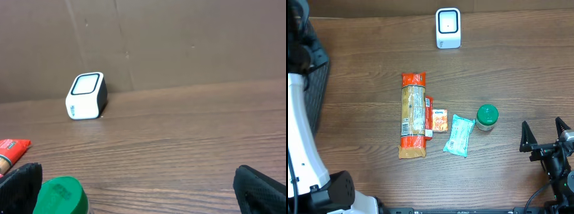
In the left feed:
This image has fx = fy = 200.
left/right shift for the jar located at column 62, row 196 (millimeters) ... 83 to the left
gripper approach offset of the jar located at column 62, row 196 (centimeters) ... 8
